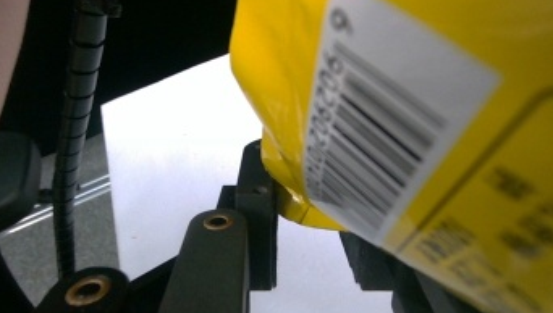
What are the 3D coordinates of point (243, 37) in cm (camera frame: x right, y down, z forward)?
(-0.8, -2.7, 8.0)

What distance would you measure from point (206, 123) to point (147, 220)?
0.320 feet

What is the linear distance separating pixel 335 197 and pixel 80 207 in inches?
52.22

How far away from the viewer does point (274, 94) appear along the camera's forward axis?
8.1 cm

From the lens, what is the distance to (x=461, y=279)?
0.211 ft

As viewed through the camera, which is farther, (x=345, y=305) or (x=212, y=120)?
(x=212, y=120)

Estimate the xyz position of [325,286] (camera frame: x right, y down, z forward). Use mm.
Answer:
(28, 74, 200)

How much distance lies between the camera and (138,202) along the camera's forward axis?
266mm

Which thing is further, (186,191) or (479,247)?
(186,191)

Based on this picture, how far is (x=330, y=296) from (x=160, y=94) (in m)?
0.25

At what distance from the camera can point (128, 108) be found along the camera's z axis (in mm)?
344

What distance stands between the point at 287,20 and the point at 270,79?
0.02 m

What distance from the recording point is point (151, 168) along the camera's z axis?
0.939 ft

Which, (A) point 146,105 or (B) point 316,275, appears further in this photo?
(A) point 146,105

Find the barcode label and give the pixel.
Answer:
[372, 142]

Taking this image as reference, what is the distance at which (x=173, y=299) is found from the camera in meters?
0.07

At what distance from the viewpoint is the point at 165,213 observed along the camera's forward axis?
25.5cm

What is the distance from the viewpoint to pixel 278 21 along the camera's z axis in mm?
69
